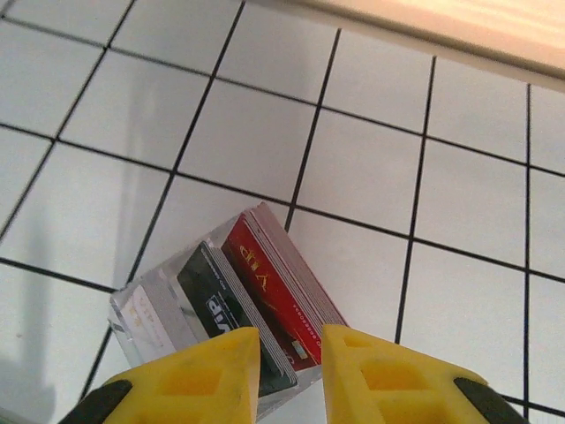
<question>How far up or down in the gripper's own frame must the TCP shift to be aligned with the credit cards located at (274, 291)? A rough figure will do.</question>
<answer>down: 2 in</answer>
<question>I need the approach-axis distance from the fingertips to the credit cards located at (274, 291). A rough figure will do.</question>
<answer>3 in</answer>
